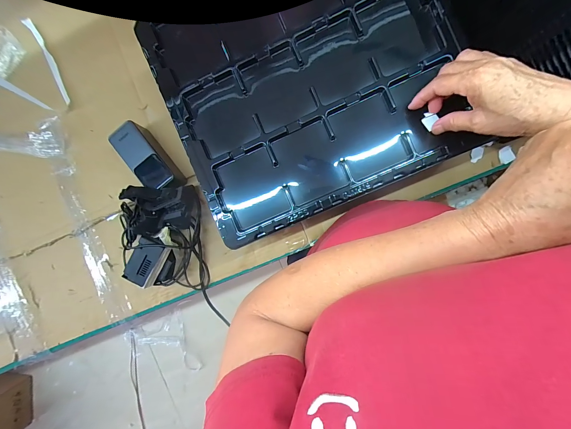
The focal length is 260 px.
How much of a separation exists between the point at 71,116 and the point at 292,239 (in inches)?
18.51

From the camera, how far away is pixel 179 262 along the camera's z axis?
0.467 meters

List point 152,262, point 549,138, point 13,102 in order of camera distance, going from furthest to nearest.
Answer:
point 13,102, point 152,262, point 549,138

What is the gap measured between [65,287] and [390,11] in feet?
2.413

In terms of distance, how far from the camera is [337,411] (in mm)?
127

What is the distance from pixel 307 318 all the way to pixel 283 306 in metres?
0.022

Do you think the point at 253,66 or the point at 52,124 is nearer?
the point at 253,66

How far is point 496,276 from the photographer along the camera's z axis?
15.1cm

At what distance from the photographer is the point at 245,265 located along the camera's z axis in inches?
18.99

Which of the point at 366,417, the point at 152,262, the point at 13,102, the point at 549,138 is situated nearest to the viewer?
the point at 366,417

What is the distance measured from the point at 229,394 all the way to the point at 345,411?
84mm

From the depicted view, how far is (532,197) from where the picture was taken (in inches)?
6.18

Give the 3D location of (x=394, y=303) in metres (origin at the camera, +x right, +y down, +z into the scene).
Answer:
(0.070, 0.057, 0.163)

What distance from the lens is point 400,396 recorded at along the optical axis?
0.121m

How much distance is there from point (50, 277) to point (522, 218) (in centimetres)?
71.5

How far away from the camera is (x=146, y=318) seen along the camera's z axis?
1204 millimetres

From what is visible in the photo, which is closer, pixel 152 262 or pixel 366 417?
pixel 366 417

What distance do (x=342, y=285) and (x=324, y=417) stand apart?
0.312 feet

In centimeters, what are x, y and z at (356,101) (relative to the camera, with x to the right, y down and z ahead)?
(9.1, -14.5, 33.0)

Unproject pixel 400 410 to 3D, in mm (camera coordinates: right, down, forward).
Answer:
(53, 89, 116)

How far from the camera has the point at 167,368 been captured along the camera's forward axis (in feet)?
4.324

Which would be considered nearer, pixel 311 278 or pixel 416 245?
pixel 416 245

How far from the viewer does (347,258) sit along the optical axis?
21.6 centimetres
